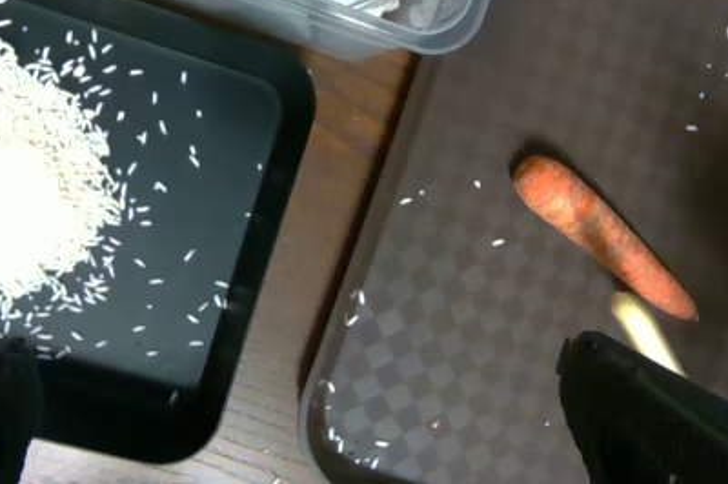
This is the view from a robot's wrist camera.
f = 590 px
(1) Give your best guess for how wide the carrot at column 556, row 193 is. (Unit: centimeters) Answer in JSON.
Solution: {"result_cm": 2.5}
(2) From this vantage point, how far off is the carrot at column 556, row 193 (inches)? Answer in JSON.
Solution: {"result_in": 11.9}
